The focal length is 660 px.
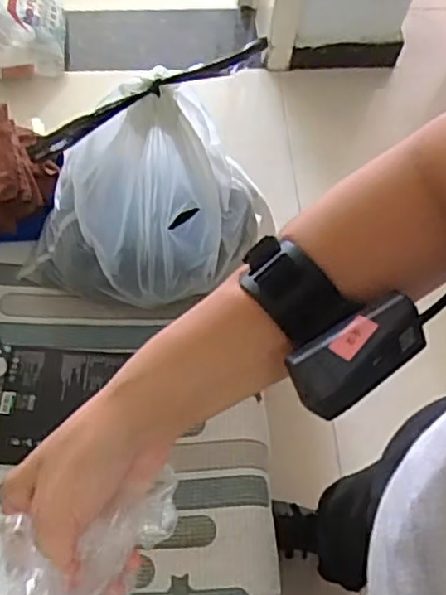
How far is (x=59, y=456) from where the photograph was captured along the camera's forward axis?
1.073ft

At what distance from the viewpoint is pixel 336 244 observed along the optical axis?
1.154ft

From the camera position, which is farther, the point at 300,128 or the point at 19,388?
the point at 300,128

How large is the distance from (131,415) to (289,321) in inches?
3.72

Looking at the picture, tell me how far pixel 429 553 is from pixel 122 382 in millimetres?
183

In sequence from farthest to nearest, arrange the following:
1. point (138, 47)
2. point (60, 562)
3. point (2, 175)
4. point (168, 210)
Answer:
point (138, 47), point (2, 175), point (168, 210), point (60, 562)

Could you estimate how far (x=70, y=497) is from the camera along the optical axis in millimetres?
322

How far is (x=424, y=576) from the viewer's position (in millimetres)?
357

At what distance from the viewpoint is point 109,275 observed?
2.838 ft

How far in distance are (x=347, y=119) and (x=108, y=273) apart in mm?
1214

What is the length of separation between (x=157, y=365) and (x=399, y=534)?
6.71 inches

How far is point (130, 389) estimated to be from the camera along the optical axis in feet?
1.112

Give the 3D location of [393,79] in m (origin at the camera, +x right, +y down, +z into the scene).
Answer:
(0.488, -0.627, 1.902)

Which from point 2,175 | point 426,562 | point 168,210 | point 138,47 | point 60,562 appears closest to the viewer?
point 60,562

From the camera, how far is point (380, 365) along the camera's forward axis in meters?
0.323

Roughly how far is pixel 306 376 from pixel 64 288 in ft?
2.257

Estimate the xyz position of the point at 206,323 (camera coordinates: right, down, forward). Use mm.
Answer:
(-9, 13, 343)

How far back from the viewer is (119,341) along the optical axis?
952mm

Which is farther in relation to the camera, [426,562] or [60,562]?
[426,562]

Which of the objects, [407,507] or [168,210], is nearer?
[407,507]

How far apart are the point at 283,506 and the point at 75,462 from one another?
3.042 ft

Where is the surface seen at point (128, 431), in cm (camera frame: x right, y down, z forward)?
(-4.9, 6.9, 34.1)

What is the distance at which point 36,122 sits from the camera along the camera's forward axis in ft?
5.795
